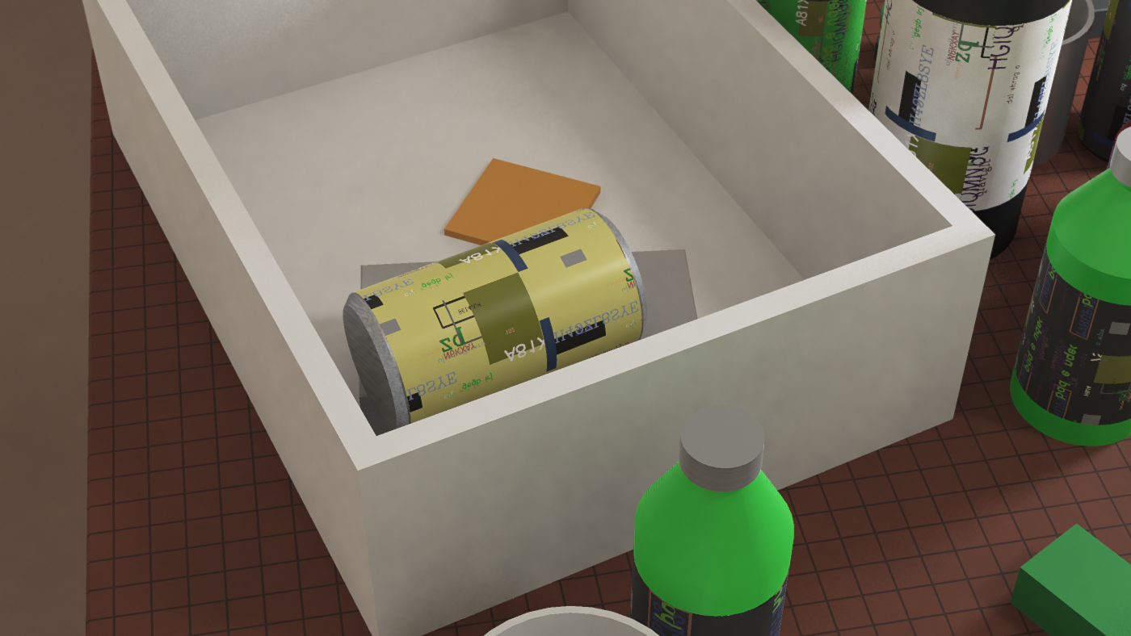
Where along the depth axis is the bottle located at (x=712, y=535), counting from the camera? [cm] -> 63.3 centimeters
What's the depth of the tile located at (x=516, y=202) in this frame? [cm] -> 95.7 centimeters
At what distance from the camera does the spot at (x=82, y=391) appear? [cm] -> 190.8 centimeters
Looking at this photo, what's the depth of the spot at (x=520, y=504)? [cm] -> 73.5 centimeters
